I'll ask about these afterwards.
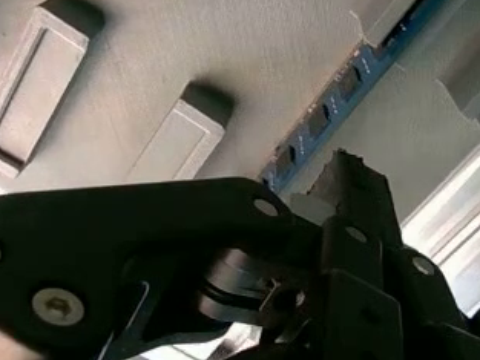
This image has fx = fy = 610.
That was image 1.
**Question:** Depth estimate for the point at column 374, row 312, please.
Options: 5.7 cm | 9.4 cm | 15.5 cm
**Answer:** 9.4 cm

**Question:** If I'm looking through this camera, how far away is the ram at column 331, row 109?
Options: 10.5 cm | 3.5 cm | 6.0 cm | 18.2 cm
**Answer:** 18.2 cm

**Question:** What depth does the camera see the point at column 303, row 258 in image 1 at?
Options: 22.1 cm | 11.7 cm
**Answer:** 11.7 cm

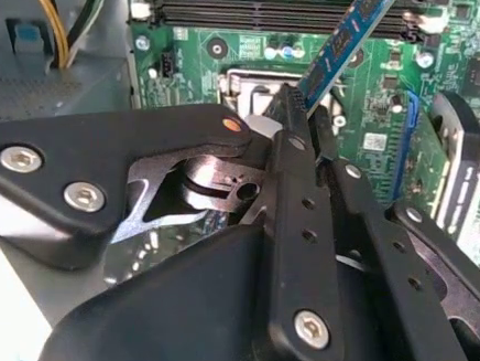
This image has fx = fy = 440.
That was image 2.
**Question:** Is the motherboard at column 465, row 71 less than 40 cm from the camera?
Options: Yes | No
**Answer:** Yes

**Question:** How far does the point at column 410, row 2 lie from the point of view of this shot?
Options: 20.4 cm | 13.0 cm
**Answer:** 20.4 cm

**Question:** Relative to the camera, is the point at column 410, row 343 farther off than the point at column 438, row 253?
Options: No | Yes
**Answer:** No

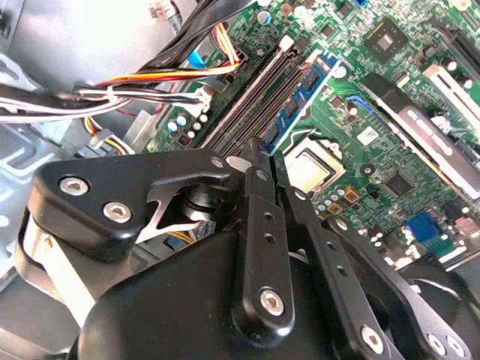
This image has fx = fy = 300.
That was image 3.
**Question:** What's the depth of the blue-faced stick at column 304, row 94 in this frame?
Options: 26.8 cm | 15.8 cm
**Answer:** 15.8 cm

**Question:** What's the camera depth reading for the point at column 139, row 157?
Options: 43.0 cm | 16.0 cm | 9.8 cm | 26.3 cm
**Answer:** 9.8 cm

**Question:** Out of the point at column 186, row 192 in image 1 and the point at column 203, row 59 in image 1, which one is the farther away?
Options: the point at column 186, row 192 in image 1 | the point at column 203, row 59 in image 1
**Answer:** the point at column 203, row 59 in image 1

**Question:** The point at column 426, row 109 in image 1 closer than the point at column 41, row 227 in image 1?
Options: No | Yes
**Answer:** No

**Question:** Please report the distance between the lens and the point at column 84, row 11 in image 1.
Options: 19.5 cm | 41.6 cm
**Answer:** 19.5 cm

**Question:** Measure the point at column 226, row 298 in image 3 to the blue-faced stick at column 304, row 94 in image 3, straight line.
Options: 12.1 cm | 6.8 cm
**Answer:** 12.1 cm

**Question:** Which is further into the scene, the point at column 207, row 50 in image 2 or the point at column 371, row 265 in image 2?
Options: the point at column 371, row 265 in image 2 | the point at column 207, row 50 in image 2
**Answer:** the point at column 207, row 50 in image 2

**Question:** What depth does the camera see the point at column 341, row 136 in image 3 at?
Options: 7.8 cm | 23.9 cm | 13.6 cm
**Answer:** 23.9 cm

